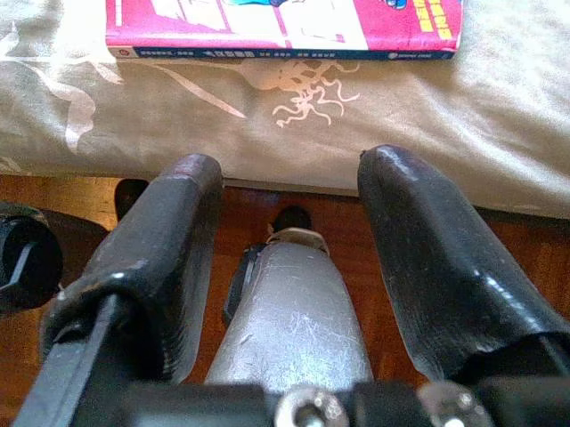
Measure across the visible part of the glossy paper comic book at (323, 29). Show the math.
Physical span: about 21.6 cm
Opposite edges: (107, 29), (460, 29)
Span in pixels = 460 - 107 = 353 px
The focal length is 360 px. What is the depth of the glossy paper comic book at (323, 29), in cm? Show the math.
Depth = focal length * physical span / span in pixels = 360 * 21.6 / 353 = 22.0 cm
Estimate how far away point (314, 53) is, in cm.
21.8
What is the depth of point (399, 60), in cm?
21.7
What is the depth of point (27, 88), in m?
0.24
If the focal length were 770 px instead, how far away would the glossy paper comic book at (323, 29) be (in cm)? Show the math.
Depth = focal length * physical span / span in pixels = 770 * 21.6 / 353 = 47.1 cm
